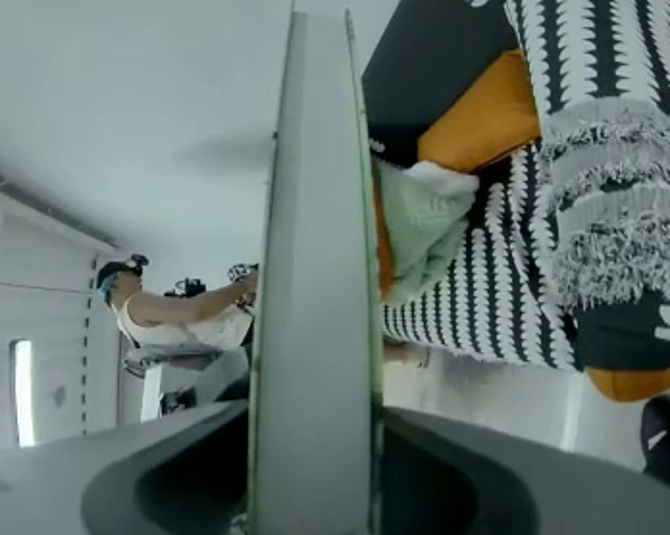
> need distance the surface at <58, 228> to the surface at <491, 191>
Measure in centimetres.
Roughly 306.7cm
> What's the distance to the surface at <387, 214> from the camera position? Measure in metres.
Roughly 0.702m
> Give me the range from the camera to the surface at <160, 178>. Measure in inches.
Roughly 51.4in
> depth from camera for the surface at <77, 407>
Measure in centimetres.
Roughly 252.9cm
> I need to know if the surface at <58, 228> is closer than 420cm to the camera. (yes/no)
Yes
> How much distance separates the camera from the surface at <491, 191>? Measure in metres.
Roughly 0.568m
